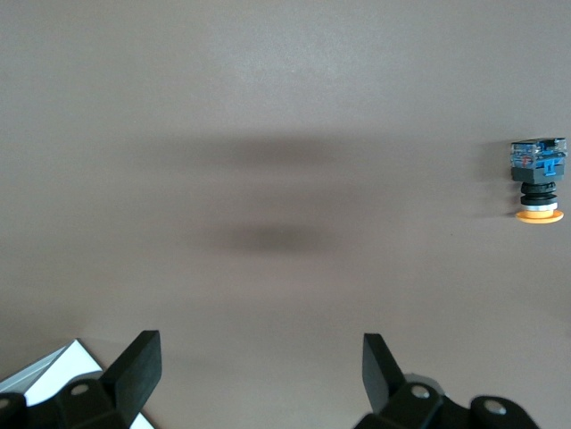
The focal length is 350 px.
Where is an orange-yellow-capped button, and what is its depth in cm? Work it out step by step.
Location: (537, 179)
Edge pixels: (538, 138), (538, 222)
Apparent span = 222 - 138 = 84 px
Physical span: about 8.1 cm
Depth = focal length * physical span / apparent span = 350 * 8.1 / 84 = 33.8 cm
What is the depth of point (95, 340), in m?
0.427
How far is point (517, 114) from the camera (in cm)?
33.6
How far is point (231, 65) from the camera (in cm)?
32.7
